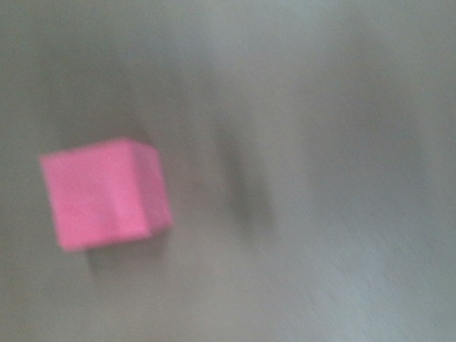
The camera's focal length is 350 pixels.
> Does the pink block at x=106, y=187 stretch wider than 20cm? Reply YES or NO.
NO
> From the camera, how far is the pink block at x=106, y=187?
21.8cm
